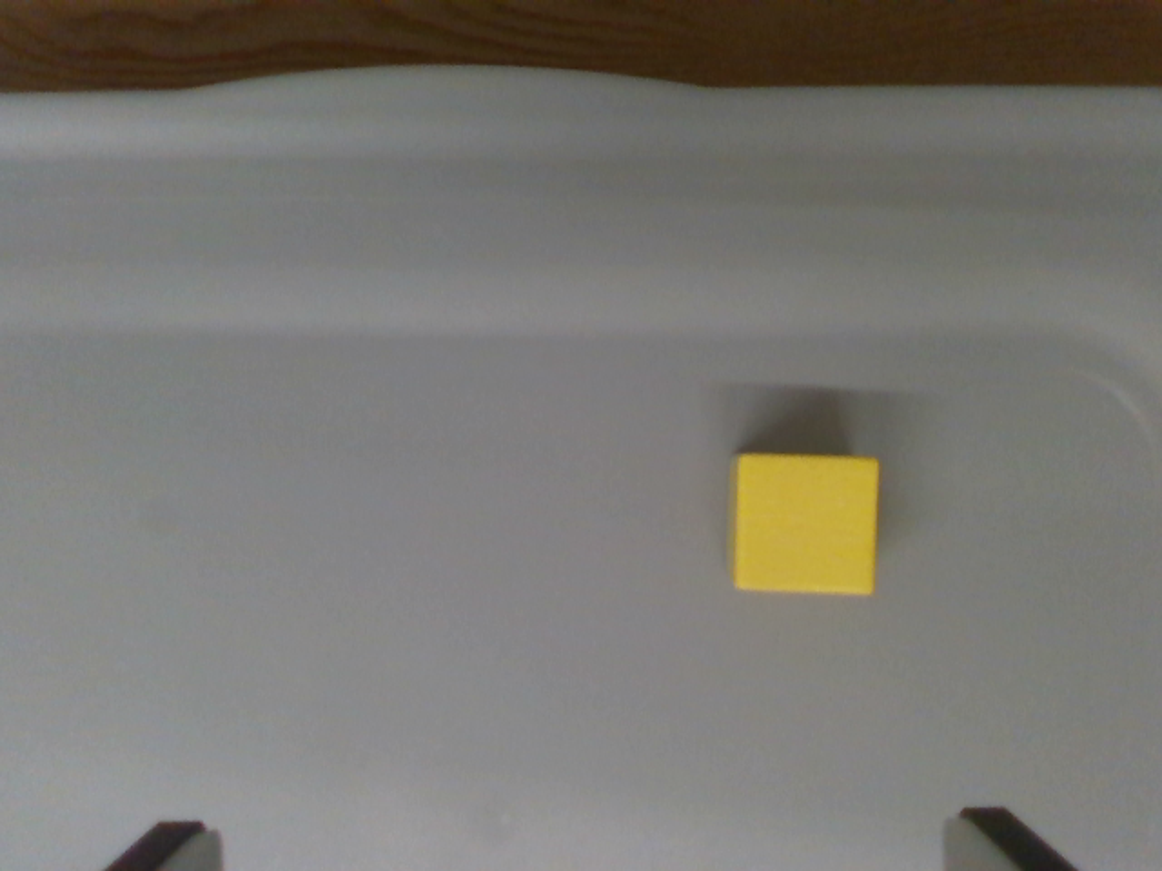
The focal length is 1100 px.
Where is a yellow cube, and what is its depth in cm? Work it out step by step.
Pixel: (805, 508)
Opposite edges: (736, 522), (875, 526)
Size in pixels = sqrt((875 - 736)^2 + (526 - 522)^2) = 139 px
Physical size ≈ 4.4 cm
Distance from the camera = focal length * physical size / size in pixels = 1100 * 4.4 / 139 = 34.8 cm
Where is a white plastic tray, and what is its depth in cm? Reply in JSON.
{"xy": [393, 363], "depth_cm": 40.0}
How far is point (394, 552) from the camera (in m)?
0.402
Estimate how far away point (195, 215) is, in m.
0.348
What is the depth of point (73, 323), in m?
0.404
